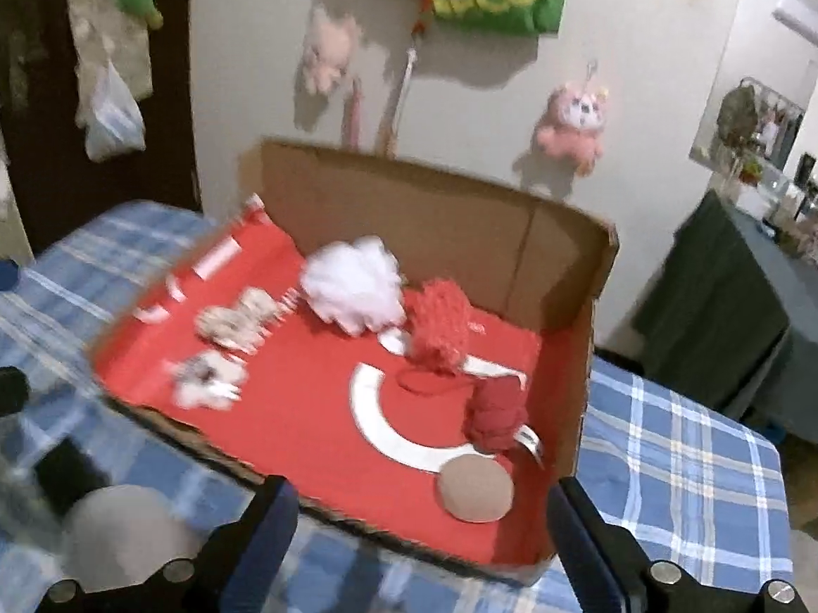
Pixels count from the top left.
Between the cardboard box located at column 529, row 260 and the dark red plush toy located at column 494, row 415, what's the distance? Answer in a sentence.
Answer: The actual distance between the cardboard box located at column 529, row 260 and the dark red plush toy located at column 494, row 415 is close to 15cm.
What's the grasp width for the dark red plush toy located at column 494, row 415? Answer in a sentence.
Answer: The width across the dark red plush toy located at column 494, row 415 works out to 5cm.
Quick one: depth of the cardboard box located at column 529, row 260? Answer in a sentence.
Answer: The distance between the lens and the cardboard box located at column 529, row 260 is 38cm.
